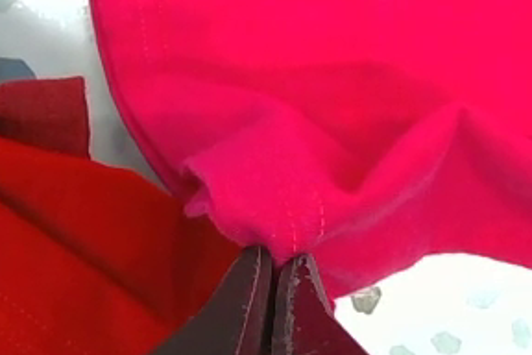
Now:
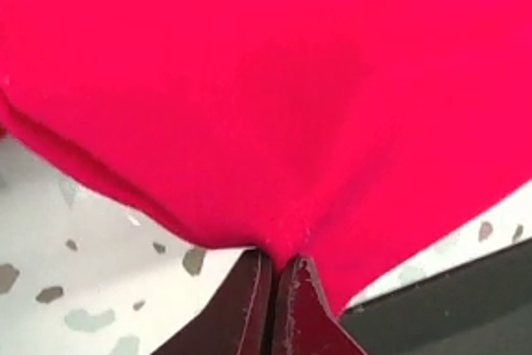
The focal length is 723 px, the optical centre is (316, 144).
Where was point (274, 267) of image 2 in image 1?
on the gripper
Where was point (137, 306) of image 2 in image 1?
out of view
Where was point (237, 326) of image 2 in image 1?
on the gripper
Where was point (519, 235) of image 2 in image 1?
out of view
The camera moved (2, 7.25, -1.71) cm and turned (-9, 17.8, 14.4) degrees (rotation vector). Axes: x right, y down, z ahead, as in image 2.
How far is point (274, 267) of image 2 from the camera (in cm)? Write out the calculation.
In image 1: it moves with the camera, so can't triangulate
Depth ≈ 12.9 cm
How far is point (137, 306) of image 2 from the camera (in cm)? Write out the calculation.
In image 1: out of view, so can't triangulate
Depth ≈ 29.5 cm
